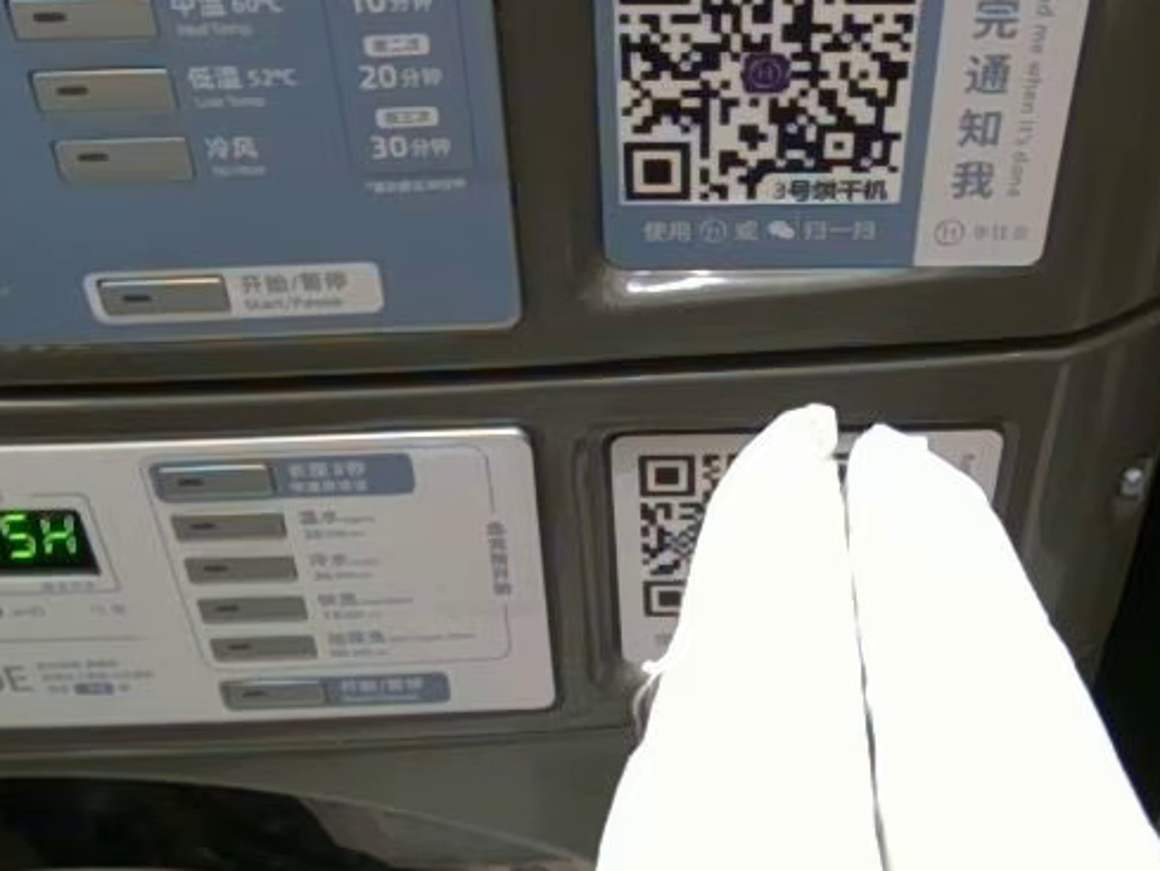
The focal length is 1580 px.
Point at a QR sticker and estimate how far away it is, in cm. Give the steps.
Pixel: (817, 74)
Edge pixels: (594, 79), (1073, 79)
Size in the image = 1073 - 594 = 479 px
True size: about 9.9 cm
Depth = focal length * true size / size in the image = 1580 * 9.9 / 479 = 32.7 cm
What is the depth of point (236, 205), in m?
0.326
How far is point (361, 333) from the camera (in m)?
0.352
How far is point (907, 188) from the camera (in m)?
0.341
